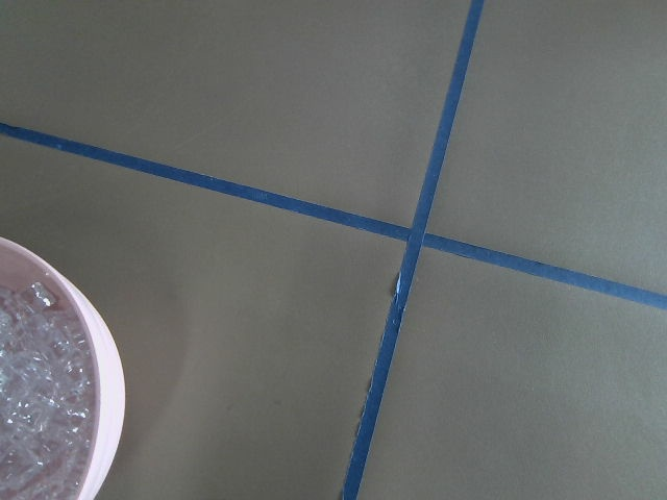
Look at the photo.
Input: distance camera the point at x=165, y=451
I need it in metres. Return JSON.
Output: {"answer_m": 0.32}
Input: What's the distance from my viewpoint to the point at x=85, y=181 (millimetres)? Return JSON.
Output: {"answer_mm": 374}
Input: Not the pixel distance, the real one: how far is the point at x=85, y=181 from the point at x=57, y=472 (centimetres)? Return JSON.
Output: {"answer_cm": 21}
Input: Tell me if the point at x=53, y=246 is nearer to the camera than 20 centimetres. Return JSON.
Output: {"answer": false}
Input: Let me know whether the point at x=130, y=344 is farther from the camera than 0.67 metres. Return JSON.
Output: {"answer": false}
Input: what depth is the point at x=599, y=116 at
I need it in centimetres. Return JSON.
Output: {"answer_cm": 37}
